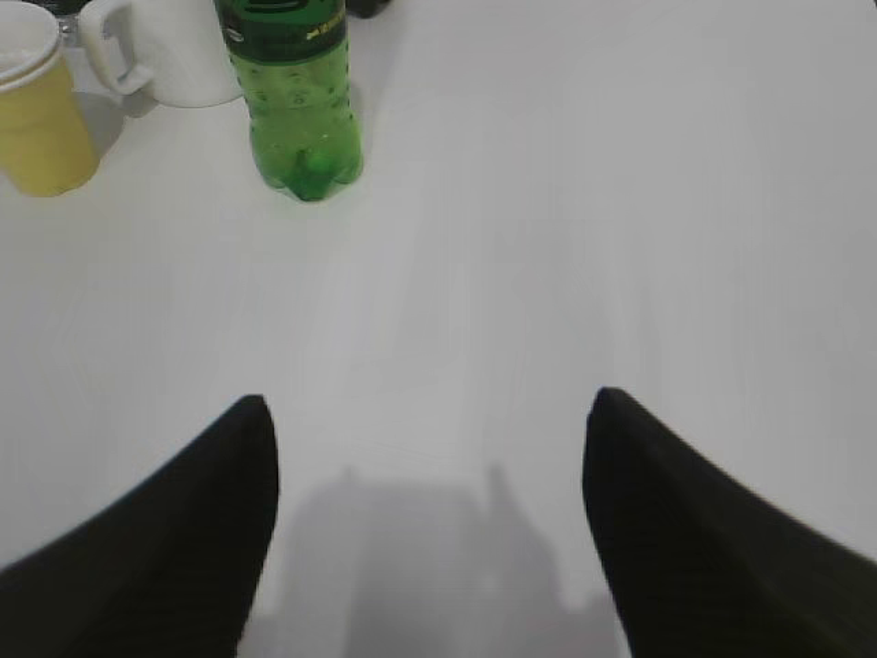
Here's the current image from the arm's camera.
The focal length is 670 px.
**Question:** Distance between end-effector fingertips and the green bottle located at [295, 96]?
**Answer:** ~223 mm

